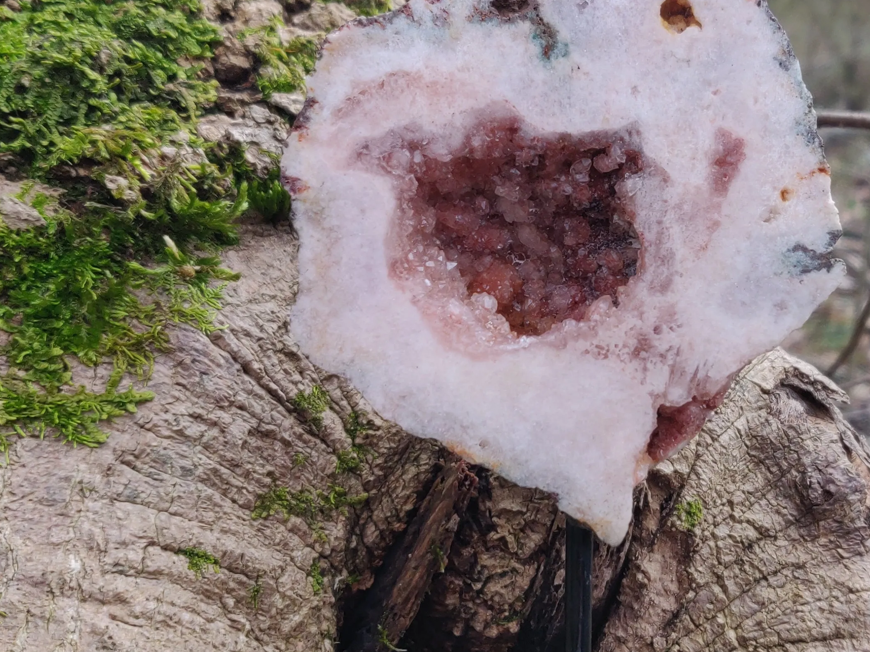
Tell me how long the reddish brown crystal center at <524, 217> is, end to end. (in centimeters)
4.7cm

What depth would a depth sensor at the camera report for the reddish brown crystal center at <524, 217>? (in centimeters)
20.7cm

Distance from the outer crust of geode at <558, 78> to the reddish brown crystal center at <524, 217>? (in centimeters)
2.5cm

